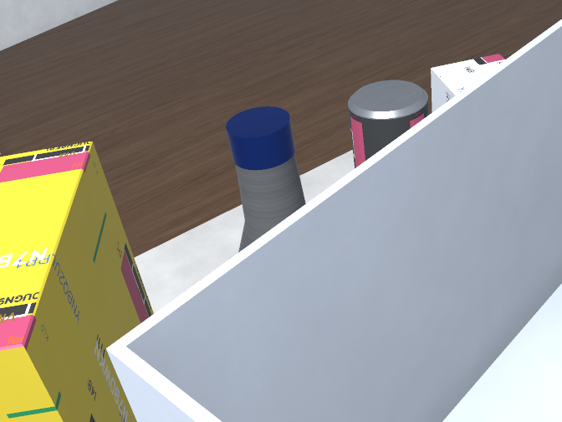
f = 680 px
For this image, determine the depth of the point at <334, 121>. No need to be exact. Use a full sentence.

In camera coordinates, the point at <334, 121> has a depth of 87 inches.

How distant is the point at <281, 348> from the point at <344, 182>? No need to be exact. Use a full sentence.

As the crow flies, the point at <344, 182> to the point at <281, 348> is 3 inches.

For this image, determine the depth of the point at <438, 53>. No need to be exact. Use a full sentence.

The depth at the point at <438, 53> is 99 inches.

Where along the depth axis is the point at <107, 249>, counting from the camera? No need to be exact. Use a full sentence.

From the lens, the point at <107, 249> is about 14 inches away.

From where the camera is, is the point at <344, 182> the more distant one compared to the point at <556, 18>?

Nope.

